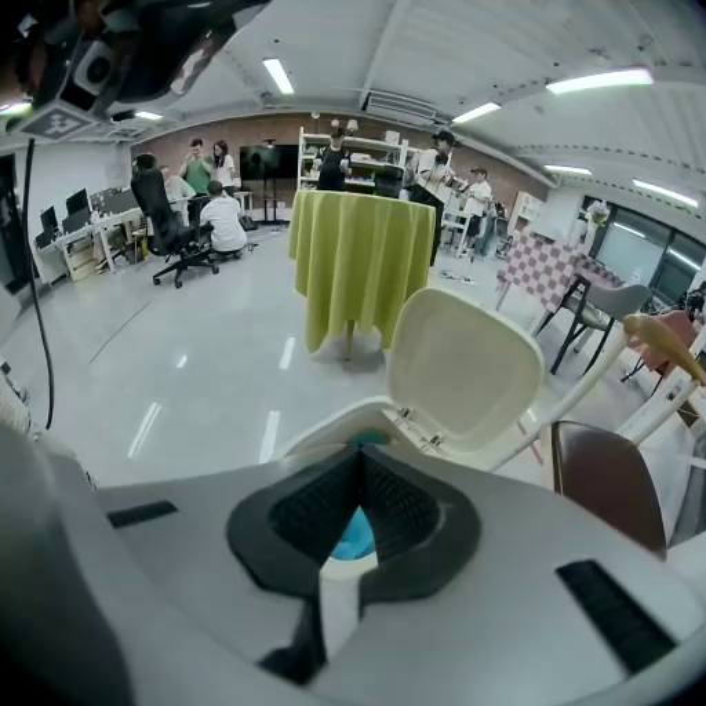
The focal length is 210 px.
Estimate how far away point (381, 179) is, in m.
2.316
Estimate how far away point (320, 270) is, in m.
0.772
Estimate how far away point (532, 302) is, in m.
2.122
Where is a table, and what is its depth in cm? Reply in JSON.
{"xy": [361, 262], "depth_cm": 72.1}
